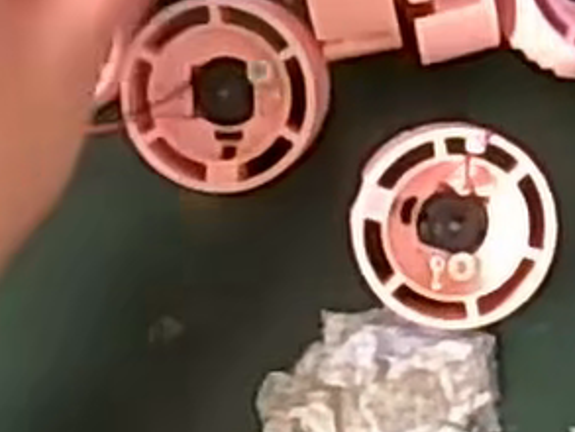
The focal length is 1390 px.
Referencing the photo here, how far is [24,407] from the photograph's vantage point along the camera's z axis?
1.418ft

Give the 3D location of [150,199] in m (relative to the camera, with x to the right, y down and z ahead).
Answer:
(-0.040, -0.005, 0.430)

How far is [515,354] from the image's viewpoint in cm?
39.1

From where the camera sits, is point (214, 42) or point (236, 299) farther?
point (236, 299)

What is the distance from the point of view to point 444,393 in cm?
38.9

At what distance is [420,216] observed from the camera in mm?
382

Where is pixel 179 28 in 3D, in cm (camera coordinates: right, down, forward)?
(-3.0, -5.3, 40.1)

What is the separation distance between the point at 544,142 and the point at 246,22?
0.096 metres

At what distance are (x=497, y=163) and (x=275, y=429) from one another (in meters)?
0.098

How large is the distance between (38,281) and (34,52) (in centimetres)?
12.9

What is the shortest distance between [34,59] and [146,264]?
13.1 cm

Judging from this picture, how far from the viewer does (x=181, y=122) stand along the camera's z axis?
40.8 centimetres

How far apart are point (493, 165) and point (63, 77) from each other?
120 millimetres

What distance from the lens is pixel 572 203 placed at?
1.331 feet

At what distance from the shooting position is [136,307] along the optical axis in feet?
1.436

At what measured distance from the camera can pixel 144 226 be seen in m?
0.432

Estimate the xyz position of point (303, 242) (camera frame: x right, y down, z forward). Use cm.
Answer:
(0.5, 0.8, 44.0)

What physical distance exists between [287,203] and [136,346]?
63mm

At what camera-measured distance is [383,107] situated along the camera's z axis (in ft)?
1.403
